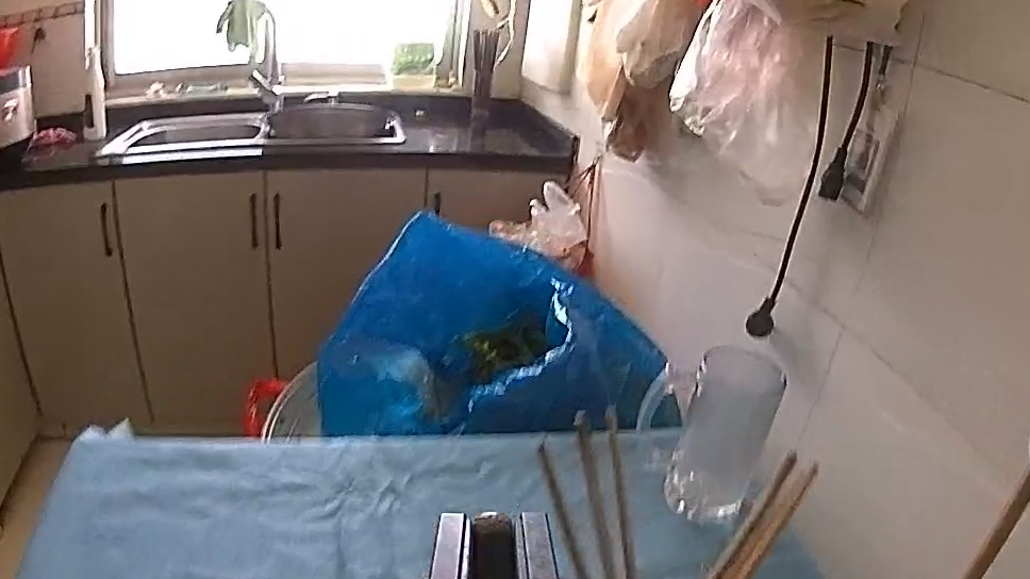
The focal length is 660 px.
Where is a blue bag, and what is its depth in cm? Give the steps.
Position in the image: (414, 360)
Edges: (339, 324), (634, 324)
Size in pixels = 634 - 339 = 295 px
Physical size ≈ 39.9 cm
Distance = focal length * physical size / size in pixels = 660 * 39.9 / 295 = 89.3 cm
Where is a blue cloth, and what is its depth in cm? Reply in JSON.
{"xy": [201, 572], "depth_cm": 47.4}
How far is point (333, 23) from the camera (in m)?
1.787
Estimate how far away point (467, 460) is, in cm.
64.2
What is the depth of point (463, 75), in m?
1.859
